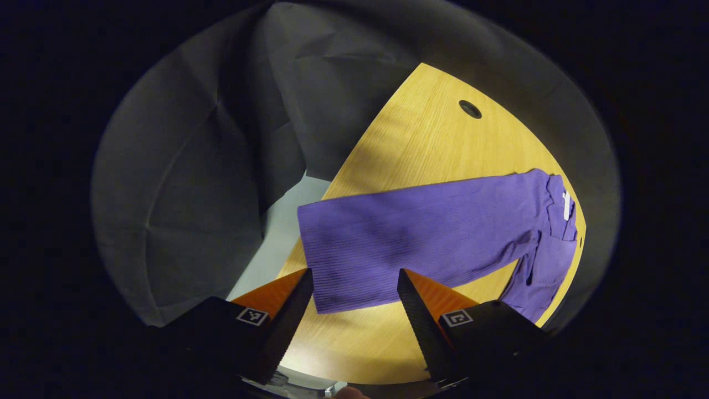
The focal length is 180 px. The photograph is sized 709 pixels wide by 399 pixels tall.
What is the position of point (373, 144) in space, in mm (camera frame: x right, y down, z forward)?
(23, -83, 210)

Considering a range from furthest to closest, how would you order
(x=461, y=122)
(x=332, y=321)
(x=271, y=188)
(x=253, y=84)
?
(x=271, y=188) > (x=253, y=84) > (x=461, y=122) > (x=332, y=321)

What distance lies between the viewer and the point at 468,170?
0.217 m

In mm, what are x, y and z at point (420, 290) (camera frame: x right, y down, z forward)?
(45, 68, 103)

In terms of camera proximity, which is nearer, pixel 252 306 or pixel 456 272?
pixel 252 306

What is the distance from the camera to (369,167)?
202 mm

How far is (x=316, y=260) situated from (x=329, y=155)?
1.838ft

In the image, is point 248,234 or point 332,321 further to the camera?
point 248,234

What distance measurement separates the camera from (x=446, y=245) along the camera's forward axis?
7.19 inches

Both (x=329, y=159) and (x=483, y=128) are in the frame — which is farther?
(x=329, y=159)

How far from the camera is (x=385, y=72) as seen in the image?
0.388m

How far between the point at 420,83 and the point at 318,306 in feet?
1.451

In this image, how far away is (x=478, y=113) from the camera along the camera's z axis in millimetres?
265

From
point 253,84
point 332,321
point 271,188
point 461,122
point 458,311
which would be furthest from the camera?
point 271,188

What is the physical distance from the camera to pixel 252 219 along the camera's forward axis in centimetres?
53.7

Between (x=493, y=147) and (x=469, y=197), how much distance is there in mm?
165

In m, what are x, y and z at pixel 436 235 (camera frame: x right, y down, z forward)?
(0.094, 0.042, 0.186)

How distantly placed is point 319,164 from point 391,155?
21.34 inches

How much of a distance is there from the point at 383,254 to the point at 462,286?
12.6 centimetres

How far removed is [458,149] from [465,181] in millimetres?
63

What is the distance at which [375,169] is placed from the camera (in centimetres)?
20.2

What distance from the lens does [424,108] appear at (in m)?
0.240

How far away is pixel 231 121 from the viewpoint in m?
0.327
